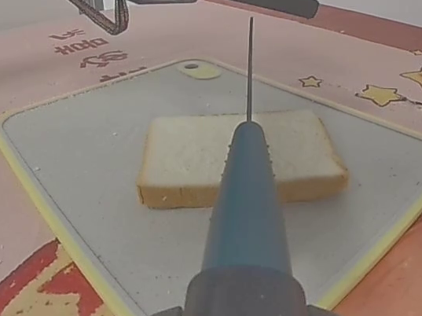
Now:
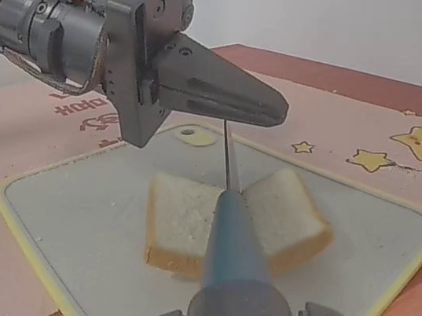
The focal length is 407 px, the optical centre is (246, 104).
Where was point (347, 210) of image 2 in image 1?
[358, 140]
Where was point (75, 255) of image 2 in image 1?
[73, 183]
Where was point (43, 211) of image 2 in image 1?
[42, 142]
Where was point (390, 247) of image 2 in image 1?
[403, 176]
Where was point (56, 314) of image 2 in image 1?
[53, 243]
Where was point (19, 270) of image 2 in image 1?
[15, 201]
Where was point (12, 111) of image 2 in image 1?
[11, 52]
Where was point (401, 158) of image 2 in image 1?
[412, 94]
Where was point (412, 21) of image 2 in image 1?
out of view
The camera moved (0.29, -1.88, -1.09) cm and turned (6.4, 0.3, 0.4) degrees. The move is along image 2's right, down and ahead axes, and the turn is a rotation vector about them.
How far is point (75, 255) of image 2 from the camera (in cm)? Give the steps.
Match in image 1: (73, 183)
Lens distortion: too large to triangulate
Depth by eye ≈ 21.1 cm
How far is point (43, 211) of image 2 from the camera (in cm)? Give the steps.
Match in image 1: (42, 142)
Lens distortion: too large to triangulate
Depth by eye ≈ 25.2 cm
